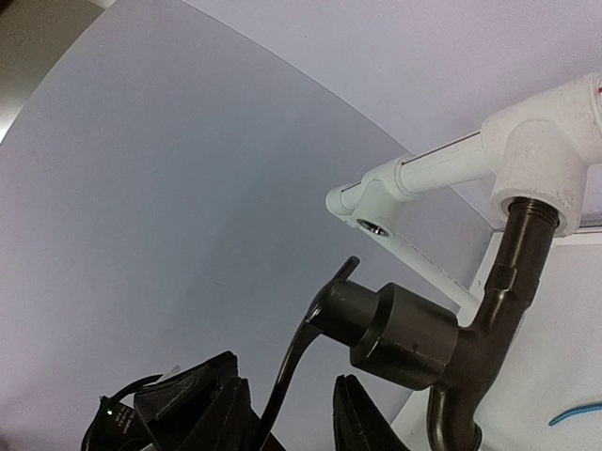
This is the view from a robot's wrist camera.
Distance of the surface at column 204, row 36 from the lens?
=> 0.536 meters
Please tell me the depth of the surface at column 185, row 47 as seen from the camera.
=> 0.528 meters
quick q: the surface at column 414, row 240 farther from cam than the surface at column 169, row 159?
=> yes
